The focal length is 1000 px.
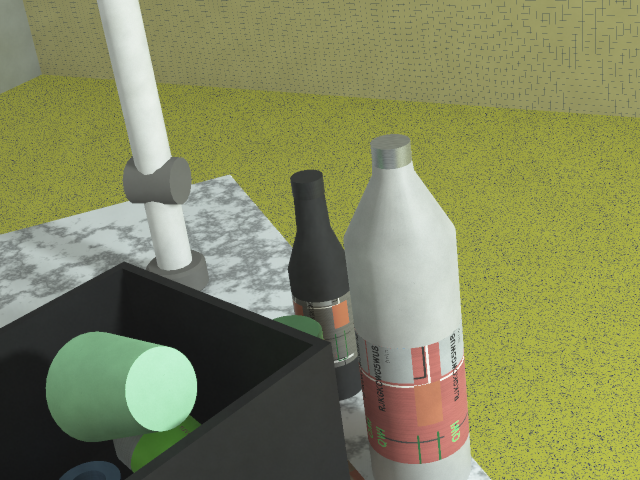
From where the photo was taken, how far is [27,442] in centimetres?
88.6

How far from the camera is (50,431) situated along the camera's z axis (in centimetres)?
90.2

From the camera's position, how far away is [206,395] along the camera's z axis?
91.3 cm

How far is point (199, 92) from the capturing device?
14.339 ft

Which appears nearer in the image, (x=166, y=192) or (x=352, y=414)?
(x=352, y=414)

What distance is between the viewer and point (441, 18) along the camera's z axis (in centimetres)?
371.7

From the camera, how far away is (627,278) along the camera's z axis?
2571 mm

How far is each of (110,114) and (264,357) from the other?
3.59 m

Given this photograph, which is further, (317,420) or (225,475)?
(317,420)

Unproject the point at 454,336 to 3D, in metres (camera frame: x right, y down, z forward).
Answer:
(0.107, 0.077, 0.794)

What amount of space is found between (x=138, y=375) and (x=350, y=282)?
18.2cm

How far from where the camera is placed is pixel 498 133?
3540mm

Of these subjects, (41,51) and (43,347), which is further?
(41,51)

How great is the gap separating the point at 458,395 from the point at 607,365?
60.47 inches

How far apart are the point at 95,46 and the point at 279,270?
3.69 m

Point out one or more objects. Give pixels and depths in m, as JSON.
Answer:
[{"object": "bottle", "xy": [323, 278], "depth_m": 0.925}]

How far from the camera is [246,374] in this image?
85.1 centimetres

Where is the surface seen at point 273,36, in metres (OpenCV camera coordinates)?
(-0.192, -0.842, 4.133)
